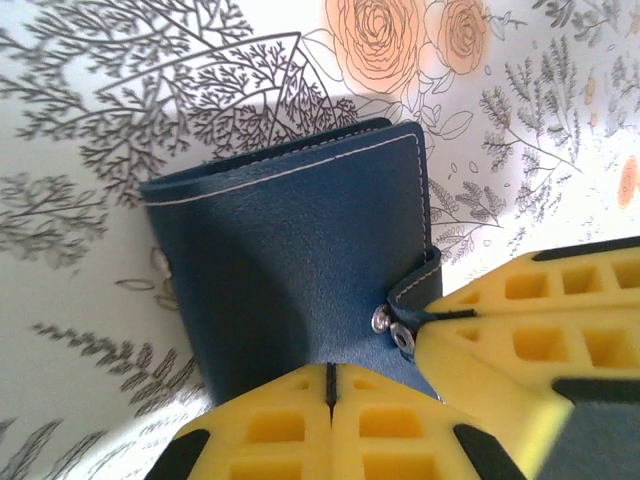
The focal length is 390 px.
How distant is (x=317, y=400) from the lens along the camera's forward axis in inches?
2.82

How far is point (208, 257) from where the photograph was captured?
3.02 inches

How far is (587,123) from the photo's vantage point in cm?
21.4

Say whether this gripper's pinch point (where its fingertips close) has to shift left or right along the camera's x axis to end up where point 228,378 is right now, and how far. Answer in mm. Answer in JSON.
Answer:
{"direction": "left", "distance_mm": 23}

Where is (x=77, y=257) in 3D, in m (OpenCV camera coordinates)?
(-0.049, 0.003, 0.077)

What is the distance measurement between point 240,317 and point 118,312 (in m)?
0.026

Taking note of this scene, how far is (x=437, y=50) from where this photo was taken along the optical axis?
0.424 feet

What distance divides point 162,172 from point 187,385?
5.2cm

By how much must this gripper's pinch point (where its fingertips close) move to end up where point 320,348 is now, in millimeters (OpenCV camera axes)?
(-3, -7, 4)

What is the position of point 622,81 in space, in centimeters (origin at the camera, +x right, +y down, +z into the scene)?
(18.2, -9.7, 23.4)

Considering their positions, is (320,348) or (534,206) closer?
(320,348)

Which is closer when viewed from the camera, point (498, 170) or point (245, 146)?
point (245, 146)

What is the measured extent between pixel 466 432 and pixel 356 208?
54mm

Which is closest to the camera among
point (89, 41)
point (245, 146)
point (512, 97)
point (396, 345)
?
point (89, 41)

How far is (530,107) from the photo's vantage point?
0.174 meters

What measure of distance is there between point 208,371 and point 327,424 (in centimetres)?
3.5

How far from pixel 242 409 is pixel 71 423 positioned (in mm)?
41

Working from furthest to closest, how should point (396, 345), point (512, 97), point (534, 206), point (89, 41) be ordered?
1. point (534, 206)
2. point (512, 97)
3. point (396, 345)
4. point (89, 41)

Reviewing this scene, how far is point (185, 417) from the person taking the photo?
0.097 m

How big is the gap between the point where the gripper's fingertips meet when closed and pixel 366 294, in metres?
0.025

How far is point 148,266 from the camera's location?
85mm

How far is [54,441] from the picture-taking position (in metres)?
0.080

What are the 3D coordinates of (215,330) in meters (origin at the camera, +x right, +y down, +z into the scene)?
(-0.023, 0.019, 0.082)

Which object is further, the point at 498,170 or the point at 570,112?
the point at 570,112

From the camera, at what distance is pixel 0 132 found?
6.6 cm

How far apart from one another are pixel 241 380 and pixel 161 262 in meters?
0.032

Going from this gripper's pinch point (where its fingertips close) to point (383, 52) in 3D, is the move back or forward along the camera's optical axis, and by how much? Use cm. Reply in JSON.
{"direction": "forward", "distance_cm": 2.1}
